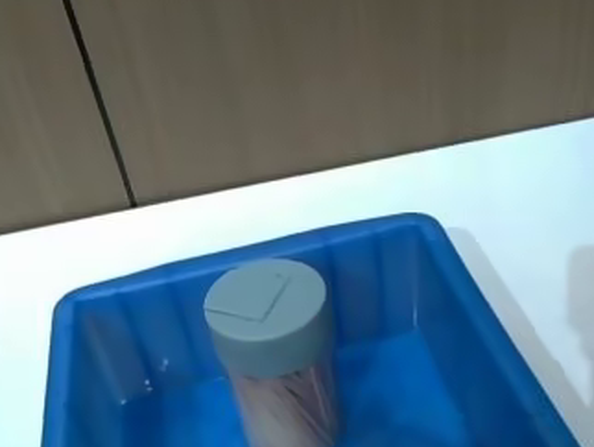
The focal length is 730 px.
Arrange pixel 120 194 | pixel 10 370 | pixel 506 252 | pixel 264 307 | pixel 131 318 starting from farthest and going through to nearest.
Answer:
pixel 120 194, pixel 506 252, pixel 10 370, pixel 131 318, pixel 264 307

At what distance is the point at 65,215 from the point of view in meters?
0.510

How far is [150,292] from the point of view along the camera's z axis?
323 mm

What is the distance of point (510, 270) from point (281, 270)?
0.176 meters

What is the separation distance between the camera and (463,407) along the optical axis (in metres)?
0.310

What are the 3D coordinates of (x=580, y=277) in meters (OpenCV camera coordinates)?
(0.157, 0.030, 0.401)

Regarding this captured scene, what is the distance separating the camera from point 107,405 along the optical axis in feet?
1.058

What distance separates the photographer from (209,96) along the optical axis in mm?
483

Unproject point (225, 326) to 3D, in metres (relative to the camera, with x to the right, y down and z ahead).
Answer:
(-0.026, 0.038, 0.268)

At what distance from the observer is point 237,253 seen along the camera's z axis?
33.2 cm

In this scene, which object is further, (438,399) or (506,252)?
(506,252)

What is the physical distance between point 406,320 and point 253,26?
0.215 m

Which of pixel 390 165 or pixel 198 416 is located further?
pixel 390 165

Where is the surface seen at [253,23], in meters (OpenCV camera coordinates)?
(-0.027, -0.125, 0.461)

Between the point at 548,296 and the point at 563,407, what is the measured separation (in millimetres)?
78

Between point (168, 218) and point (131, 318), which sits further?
point (168, 218)

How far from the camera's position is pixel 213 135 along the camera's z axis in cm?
49.8

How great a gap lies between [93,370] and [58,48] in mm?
225

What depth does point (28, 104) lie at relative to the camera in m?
0.464

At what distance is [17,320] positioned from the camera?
1.409 ft

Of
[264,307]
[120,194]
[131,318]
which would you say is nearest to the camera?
[264,307]

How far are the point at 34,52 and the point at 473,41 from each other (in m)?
0.283

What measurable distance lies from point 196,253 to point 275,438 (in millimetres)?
187
